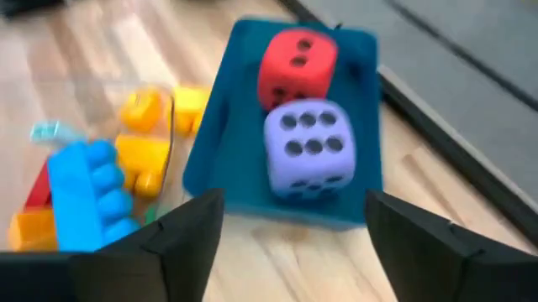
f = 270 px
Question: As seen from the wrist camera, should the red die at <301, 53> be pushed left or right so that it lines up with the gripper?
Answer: left

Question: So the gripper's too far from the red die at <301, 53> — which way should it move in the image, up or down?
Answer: up

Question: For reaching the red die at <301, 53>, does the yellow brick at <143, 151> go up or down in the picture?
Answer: up

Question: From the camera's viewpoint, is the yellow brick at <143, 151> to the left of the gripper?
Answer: yes

